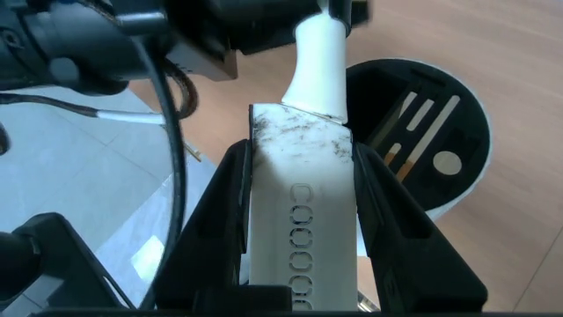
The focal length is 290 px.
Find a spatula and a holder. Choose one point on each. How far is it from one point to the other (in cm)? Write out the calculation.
Spatula: at (317, 61), depth ~ 13.1 cm
Holder: at (378, 84), depth ~ 25.6 cm
Gap in the image plane ~ 7.4 cm
Depth gap = 25.6 - 13.1 = 12.5 cm
Distance = sqrt(gap in the image plane**2 + depth gap**2) = sqrt(7.4**2 + 12.5**2) = 14.5 cm
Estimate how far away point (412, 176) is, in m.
0.21
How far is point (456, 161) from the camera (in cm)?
21.4
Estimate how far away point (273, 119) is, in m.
0.13
